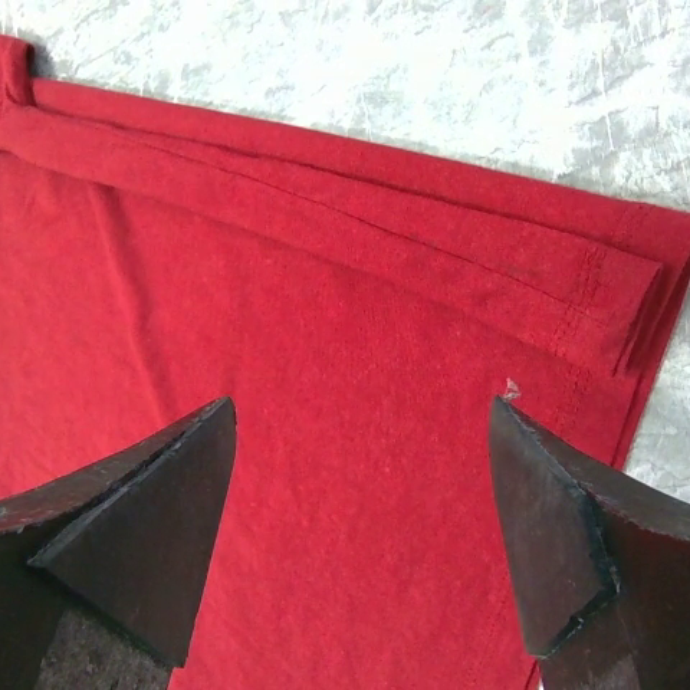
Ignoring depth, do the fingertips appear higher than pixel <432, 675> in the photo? yes
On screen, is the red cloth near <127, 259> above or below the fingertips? above
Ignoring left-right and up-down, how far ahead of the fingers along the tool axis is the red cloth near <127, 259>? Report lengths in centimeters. approximately 17.9cm
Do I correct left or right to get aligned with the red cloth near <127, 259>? left
